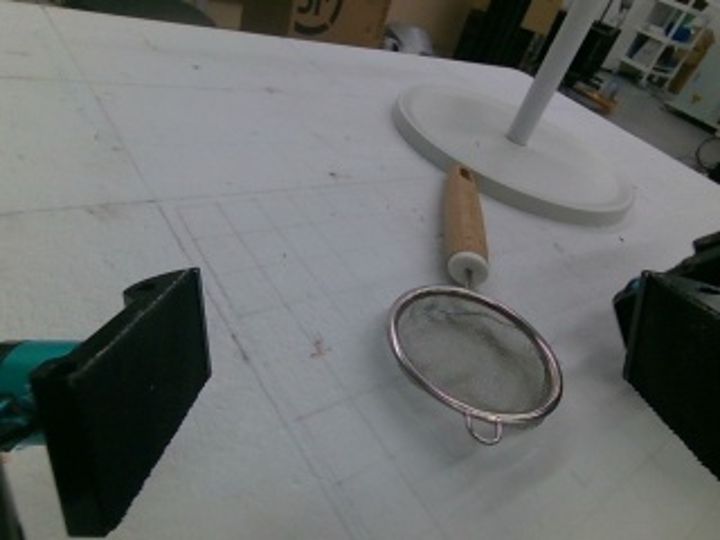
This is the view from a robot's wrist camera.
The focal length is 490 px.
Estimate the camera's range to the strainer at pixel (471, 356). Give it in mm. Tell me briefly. About 197 millimetres from the camera.
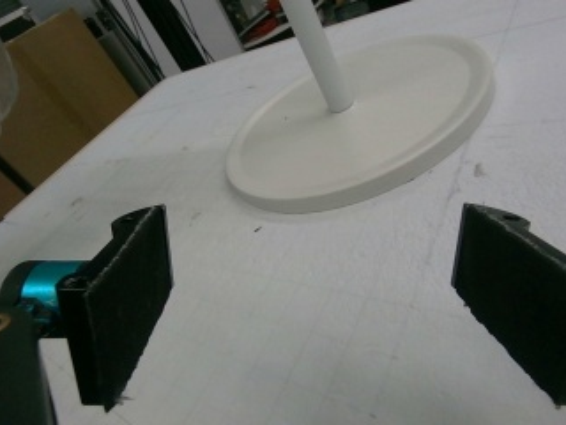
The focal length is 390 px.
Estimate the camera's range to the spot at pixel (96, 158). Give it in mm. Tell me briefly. About 547 millimetres from the camera.
